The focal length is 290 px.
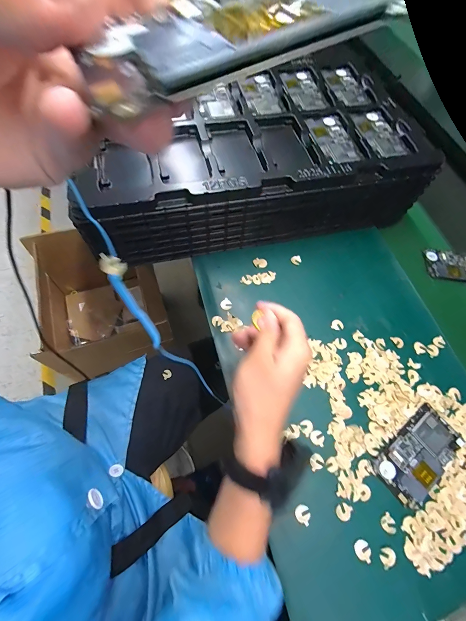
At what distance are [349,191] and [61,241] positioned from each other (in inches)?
31.95

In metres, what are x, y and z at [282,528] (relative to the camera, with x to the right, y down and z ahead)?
(0.059, 0.255, 0.335)

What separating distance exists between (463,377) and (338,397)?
20.7 centimetres

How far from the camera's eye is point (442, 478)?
365mm

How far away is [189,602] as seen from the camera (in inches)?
9.54

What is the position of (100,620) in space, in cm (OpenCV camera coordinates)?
(-12.3, 28.9, 26.6)

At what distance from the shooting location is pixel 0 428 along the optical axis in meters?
0.223

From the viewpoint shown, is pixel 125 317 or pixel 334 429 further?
pixel 125 317

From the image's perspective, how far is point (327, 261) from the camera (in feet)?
1.666

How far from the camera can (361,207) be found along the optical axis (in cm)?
48.5

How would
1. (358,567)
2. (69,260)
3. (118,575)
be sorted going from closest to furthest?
(358,567) → (118,575) → (69,260)

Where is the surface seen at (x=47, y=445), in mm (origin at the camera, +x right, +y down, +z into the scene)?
(-164, 119, 251)

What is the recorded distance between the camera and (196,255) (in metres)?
0.502

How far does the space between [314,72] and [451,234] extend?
1.503ft

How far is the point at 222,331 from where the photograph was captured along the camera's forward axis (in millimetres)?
441

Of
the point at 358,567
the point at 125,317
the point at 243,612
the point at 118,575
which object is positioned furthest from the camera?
the point at 125,317

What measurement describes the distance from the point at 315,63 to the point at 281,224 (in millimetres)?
358

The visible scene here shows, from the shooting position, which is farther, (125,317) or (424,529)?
(125,317)

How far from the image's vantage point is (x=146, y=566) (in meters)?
0.384

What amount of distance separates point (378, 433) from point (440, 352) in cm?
17.2

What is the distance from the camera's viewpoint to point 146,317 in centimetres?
39.1

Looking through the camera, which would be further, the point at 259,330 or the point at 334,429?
the point at 334,429

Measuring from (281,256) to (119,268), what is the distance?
0.305 m
